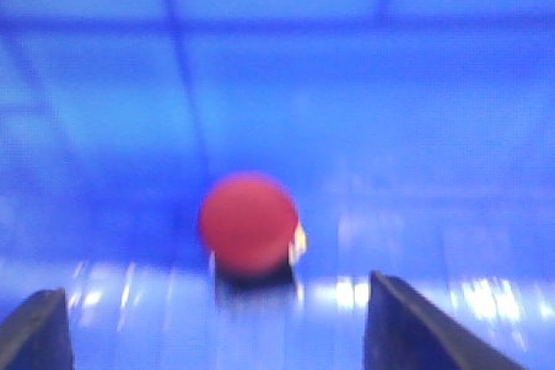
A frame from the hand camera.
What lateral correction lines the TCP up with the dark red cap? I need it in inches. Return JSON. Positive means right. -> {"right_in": 0.5}
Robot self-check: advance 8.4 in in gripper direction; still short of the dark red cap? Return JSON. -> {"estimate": false}
